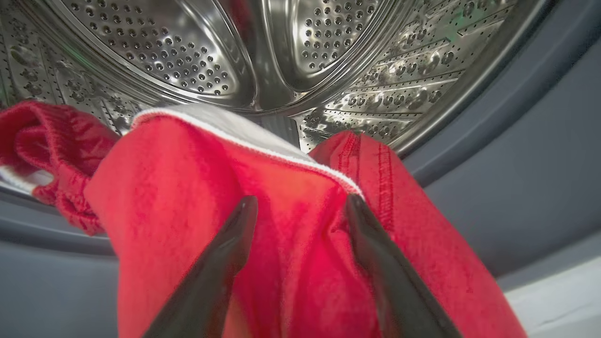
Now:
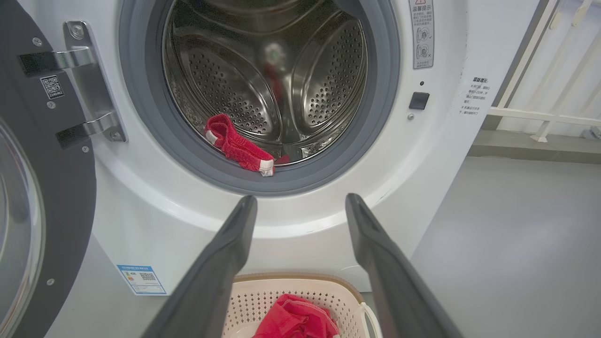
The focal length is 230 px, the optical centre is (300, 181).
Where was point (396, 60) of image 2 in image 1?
out of view
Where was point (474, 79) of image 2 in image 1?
out of view
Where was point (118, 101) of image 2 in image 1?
out of view
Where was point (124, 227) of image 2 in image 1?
out of view
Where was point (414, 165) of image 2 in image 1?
out of view
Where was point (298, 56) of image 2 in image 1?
out of view
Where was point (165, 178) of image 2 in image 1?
out of view
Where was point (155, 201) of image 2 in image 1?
out of view
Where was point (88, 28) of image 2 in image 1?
out of view
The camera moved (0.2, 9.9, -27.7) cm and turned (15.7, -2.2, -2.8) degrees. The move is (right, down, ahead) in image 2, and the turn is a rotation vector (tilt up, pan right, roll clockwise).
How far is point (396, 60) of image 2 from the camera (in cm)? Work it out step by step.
Match in image 1: out of view, so can't triangulate
Estimated depth ≈ 26.9 cm
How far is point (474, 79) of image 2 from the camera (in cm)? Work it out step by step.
Match in image 1: out of view, so can't triangulate
Estimated depth ≈ 26.9 cm
